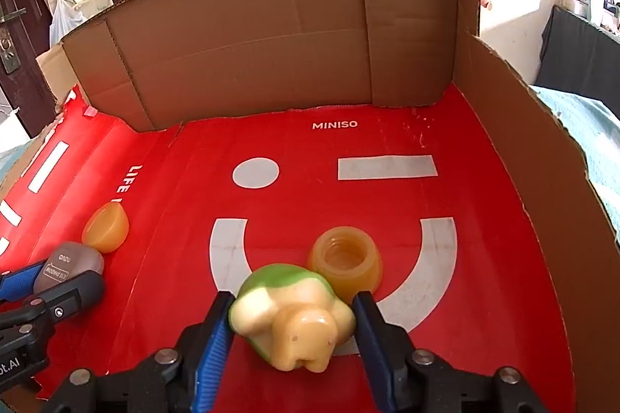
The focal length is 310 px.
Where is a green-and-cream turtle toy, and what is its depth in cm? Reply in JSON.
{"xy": [288, 311], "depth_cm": 9.5}
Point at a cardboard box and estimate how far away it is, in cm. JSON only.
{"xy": [305, 26], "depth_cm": 19.0}
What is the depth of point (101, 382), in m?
0.065
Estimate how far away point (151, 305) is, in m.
0.150
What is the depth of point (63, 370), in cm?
12.7
